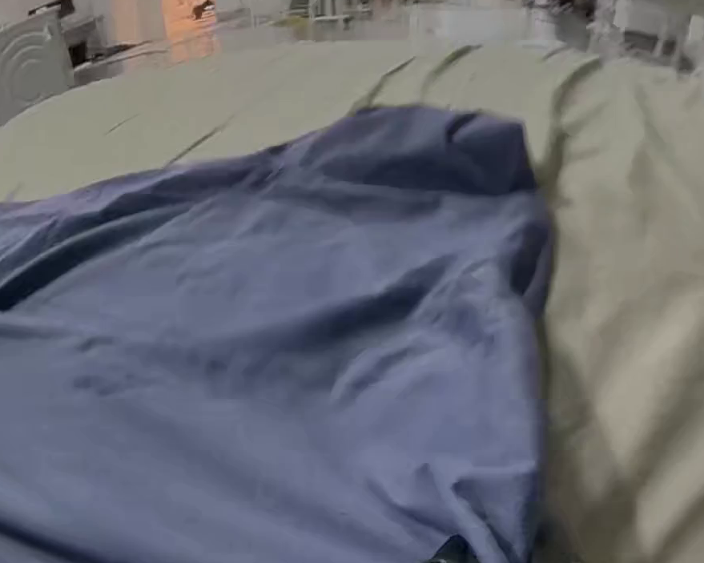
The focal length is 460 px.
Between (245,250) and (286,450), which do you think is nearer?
(286,450)

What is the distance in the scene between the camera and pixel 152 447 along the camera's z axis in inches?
6.90

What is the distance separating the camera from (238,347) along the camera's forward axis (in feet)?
0.718

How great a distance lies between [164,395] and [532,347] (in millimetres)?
167

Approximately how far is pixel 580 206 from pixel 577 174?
0.052m

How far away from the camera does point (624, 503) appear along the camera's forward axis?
0.130m

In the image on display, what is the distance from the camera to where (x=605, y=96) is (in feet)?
1.664

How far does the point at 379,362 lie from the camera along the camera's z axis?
195mm

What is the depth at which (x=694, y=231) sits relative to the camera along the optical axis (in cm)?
25.4

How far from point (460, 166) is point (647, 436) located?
20.6cm

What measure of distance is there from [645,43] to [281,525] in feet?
18.148

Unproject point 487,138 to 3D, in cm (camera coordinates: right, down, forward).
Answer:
(8.5, -9.9, 29.0)

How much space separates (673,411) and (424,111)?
0.260 m

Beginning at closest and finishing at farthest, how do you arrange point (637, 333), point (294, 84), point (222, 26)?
point (637, 333)
point (294, 84)
point (222, 26)

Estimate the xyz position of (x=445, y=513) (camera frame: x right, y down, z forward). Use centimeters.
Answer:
(2.4, 6.8, 12.0)

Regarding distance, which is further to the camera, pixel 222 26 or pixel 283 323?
pixel 222 26

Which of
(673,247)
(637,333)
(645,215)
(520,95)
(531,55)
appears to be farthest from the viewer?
(531,55)

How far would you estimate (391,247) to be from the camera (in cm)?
25.9

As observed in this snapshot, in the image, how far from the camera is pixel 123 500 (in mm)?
152

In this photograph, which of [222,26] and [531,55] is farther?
[222,26]

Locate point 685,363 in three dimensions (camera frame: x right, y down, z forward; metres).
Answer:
(0.156, 0.037, 0.171)

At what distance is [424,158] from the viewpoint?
297 millimetres

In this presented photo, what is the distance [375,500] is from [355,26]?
205.32 inches
